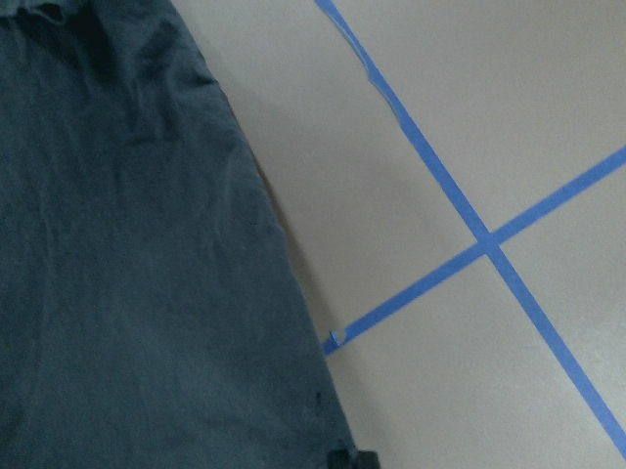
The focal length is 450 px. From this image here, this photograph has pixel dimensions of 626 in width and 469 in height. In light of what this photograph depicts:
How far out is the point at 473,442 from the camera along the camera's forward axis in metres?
0.316

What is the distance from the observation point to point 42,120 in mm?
329

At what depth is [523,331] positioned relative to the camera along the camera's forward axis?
31.3 cm

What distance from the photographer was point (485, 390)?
0.315 metres

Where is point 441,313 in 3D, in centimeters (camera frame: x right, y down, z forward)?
(9.0, 5.6, 31.9)

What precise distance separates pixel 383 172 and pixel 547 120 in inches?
4.51

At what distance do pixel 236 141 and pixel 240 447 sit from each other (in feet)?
0.666

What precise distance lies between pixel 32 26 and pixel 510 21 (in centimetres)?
33.9

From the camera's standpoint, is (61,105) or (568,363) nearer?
(568,363)

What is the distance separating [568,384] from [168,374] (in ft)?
0.898

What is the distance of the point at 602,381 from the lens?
306 millimetres

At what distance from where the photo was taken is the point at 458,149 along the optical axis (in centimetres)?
31.4

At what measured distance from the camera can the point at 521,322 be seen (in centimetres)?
31.3

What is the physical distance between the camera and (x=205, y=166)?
31.8cm

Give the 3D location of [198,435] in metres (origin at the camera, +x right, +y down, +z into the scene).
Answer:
(-0.077, 0.134, 0.299)

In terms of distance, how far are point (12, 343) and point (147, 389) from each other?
0.344ft

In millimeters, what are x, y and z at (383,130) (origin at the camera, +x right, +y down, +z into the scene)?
(49, -73, 319)

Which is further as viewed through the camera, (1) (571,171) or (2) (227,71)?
(2) (227,71)

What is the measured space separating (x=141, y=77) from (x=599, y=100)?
315 mm

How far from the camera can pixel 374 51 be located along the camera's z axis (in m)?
0.318
